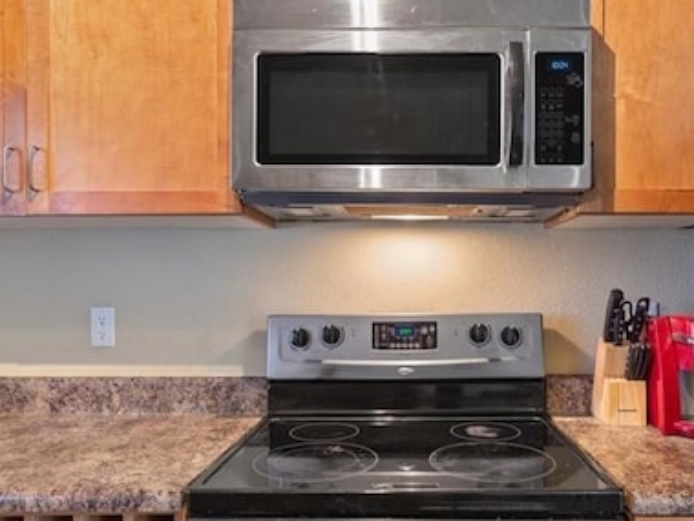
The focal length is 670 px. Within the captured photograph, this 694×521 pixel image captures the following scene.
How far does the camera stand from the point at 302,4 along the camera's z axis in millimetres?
1414

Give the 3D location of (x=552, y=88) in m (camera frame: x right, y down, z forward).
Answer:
(0.42, -0.35, 1.35)

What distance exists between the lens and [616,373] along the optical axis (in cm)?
160

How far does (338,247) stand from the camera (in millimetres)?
1826

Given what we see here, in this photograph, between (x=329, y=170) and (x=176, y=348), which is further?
(x=176, y=348)

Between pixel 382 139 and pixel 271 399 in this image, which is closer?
pixel 382 139

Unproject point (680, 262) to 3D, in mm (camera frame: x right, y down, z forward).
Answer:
(896, 4, 1731)

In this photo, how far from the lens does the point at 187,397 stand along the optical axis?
1.82 m

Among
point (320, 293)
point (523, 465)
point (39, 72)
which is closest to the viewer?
point (523, 465)

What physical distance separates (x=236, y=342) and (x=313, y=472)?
62 centimetres

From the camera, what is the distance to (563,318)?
5.75 ft

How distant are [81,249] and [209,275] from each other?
354 millimetres

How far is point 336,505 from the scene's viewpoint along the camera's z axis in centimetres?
115

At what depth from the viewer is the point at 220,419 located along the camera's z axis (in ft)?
5.81

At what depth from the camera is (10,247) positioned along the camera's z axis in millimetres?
1914

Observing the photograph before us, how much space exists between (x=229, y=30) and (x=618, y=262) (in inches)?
44.3

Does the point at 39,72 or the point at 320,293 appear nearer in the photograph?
the point at 39,72

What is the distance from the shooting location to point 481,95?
4.49 ft

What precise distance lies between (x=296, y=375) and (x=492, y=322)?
521mm

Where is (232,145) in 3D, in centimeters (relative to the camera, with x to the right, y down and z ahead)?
(-23, -23, 142)

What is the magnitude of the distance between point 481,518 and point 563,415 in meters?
0.67

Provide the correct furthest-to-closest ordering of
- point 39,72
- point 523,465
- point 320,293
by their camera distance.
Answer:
point 320,293
point 39,72
point 523,465

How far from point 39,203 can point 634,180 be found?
4.24ft
